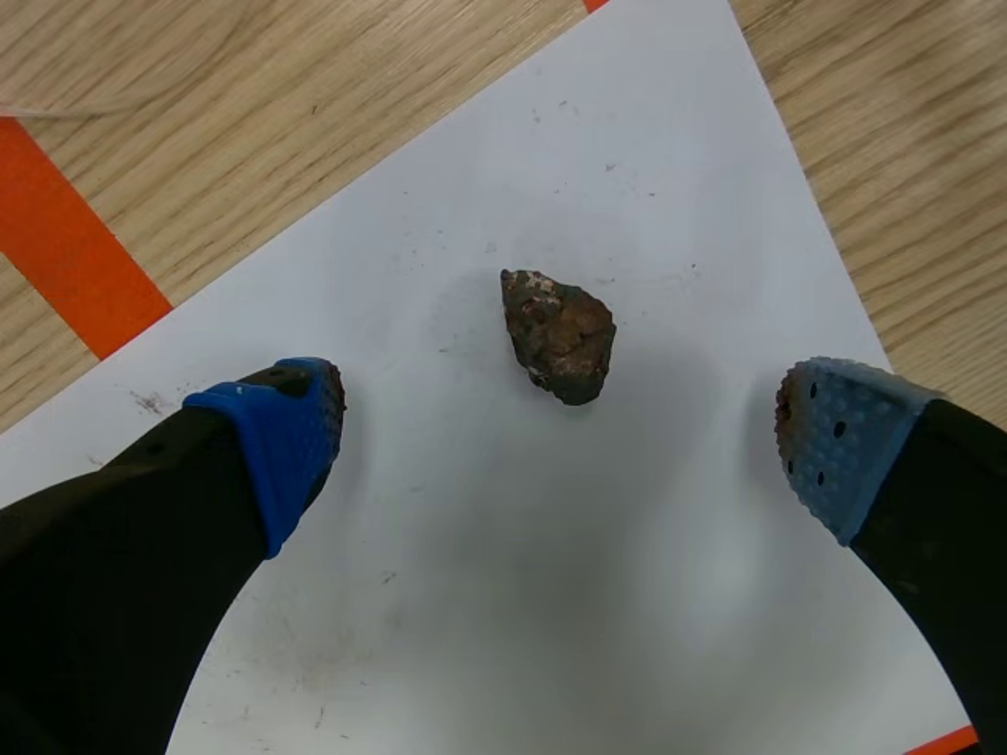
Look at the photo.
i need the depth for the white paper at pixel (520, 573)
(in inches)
5.8 inches
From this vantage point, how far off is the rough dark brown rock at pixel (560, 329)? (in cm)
10.7 centimeters
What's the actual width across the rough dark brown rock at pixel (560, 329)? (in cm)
2.0 centimeters
